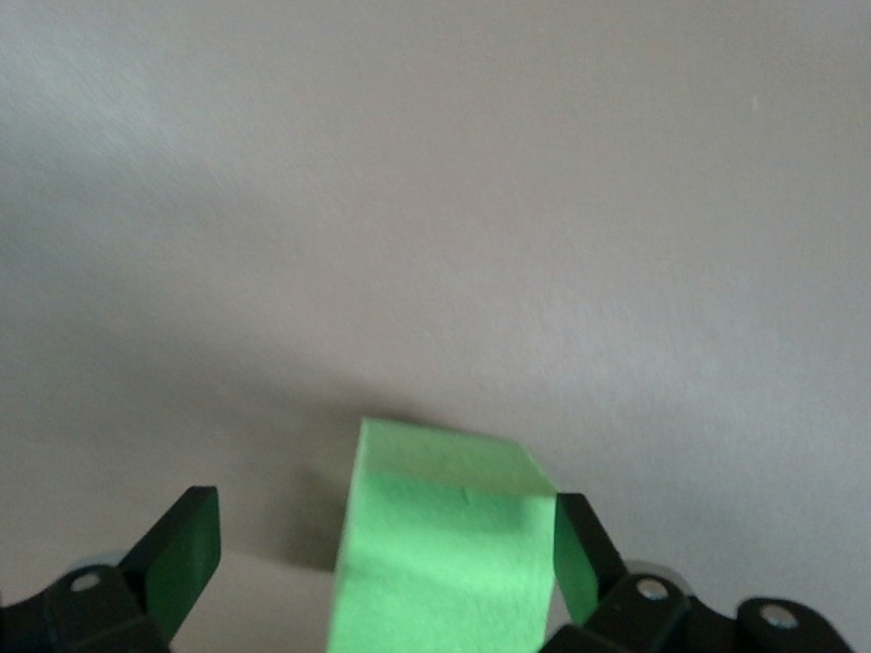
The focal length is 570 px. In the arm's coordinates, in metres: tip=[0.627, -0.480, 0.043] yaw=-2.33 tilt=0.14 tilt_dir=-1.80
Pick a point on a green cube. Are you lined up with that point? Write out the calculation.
Green cube: pixel (441, 550)
Going straight down, the gripper lands at: (387, 521)
Offset right in the picture ~ 0.013 m
Offset up in the picture ~ -0.002 m
Picture right, in the arm's axes = (cos(yaw), sin(yaw)) = (cos(-2.33), sin(-2.33)) = (-0.688, -0.725)
Picture up, in the arm's axes = (-sin(yaw), cos(yaw)) = (0.725, -0.688)
Move = offset right * picture right + offset up * picture up = 0.013 * (-0.688, -0.725) + (-0.002) * (0.725, -0.688) = (-0.010, -0.008) m
Target = tip + move = (0.627, -0.480) + (-0.010, -0.008) = (0.617, -0.488) m
Distance to move = sqrt((-0.010)**2 + (-0.008)**2) = 0.013 m
Lined up (within 0.02 m)? 0.013 < 0.02, so yes
